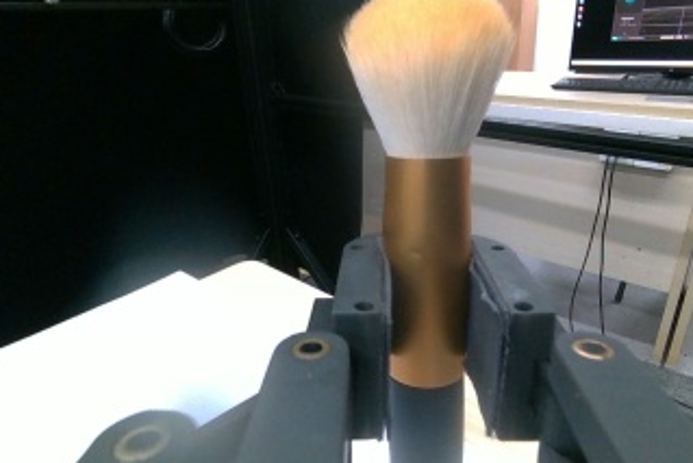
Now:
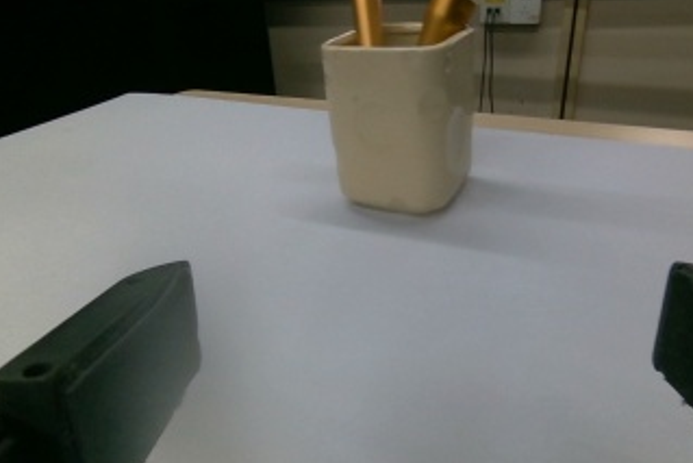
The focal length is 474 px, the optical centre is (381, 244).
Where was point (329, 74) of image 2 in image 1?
out of view
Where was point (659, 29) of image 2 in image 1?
out of view
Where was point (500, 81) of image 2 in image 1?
[617, 223]
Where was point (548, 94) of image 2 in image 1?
[674, 247]
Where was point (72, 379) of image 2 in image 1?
on the gripper
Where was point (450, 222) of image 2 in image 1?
out of view
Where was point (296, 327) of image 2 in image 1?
out of view
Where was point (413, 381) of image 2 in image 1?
out of view
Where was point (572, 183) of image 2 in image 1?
out of view
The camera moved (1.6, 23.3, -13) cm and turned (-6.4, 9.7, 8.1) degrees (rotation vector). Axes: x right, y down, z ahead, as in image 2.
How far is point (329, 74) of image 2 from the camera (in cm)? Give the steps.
Match in image 1: out of view, so can't triangulate
Estimated depth ≈ 28.7 cm
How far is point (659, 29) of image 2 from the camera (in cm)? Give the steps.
Match in image 1: out of view, so can't triangulate
Estimated depth ≈ 122.3 cm
